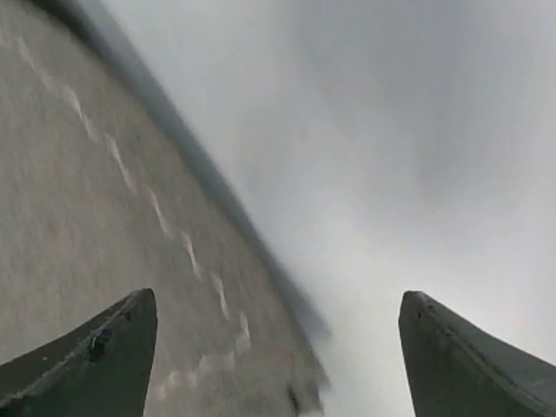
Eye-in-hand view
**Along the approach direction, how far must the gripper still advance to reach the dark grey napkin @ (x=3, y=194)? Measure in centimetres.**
For the fingertips to be even with the dark grey napkin @ (x=3, y=194), the arm must advance 8.2 cm.

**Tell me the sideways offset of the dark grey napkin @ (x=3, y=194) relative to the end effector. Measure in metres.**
Relative to the jaws, the side-to-side position of the dark grey napkin @ (x=3, y=194) is 0.119 m to the left.

